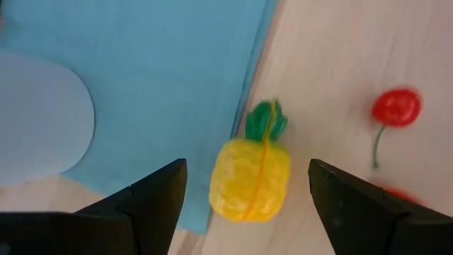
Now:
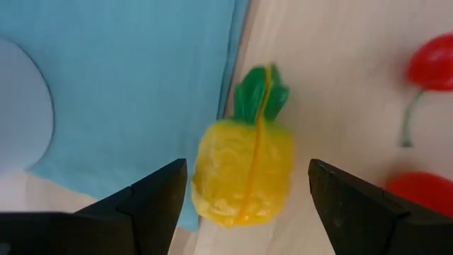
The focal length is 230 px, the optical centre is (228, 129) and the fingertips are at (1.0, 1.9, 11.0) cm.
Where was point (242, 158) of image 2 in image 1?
[252, 166]
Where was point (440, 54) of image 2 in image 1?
[392, 101]
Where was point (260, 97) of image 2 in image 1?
[266, 123]
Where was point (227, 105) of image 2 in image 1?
[238, 130]
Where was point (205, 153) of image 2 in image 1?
[224, 160]
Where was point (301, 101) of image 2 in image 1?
[297, 131]
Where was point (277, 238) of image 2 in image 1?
[274, 240]
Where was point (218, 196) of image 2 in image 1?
[232, 194]
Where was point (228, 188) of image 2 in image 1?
[240, 188]
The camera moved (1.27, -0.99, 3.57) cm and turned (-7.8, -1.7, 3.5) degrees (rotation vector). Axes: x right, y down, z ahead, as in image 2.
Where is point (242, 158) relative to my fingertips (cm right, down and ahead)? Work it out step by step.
Same point in image 1: (252, 166)
Lens distortion: small
With the camera's turn undone = (252, 166) rotated by (7.8, 1.7, -3.5) degrees = (260, 133)
Parallax in y = 133 - 158 = -25 px
Pixels from centre = 133 - 129 = 4 px
Depth = (focal length * move down - pixels from centre * move ahead) / parallax = (230 * (-0.99) - 4 * 3.57) / (-25) = (-227.7 - 14.28) / (-25) = -241.98 / (-25) = 9.7 cm
Right of the camera = (x - centre x) * depth / focal length = (242 - 228) * 9.7 / 230 = 0.6 cm
Down from the camera = (y - centre y) * depth / focal length = (158 - 129) * 9.7 / 230 = 1.2 cm
From the fingertips = (right, down, depth) - fingertips = (0.6, 1.2, 9.7) - (1.0, 1.9, 11.0) = (-0.4, -0.7, -1.3) cm
Would the fingertips close on that exact spot? maybe
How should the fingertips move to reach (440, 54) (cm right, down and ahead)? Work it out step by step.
Same point in image 1: (392, 101)
Lens distortion: small
With the camera's turn undone = (392, 101) rotated by (7.8, 1.7, -3.5) degrees = (405, 57)
Parallax in x = 405 - 440 = -35 px
Pixels from centre = 405 - 228 = 177 px
Depth = (focal length * move right - pixels from centre * move ahead) / parallax = (230 * 1.27 - 177 * 3.57) / (-35) = (292.1 - 631.89) / (-35) = -339.79 / (-35) = 9.7 cm
Right of the camera ~ 9.1 cm
Down from the camera ~ -3.2 cm
From the fingertips = (right, down, depth) - fingertips = (9.1, -3.2, 9.7) - (1.0, 1.9, 11.0) = (8.1, -5.1, -1.3) cm
Would the fingertips close on that exact spot? no
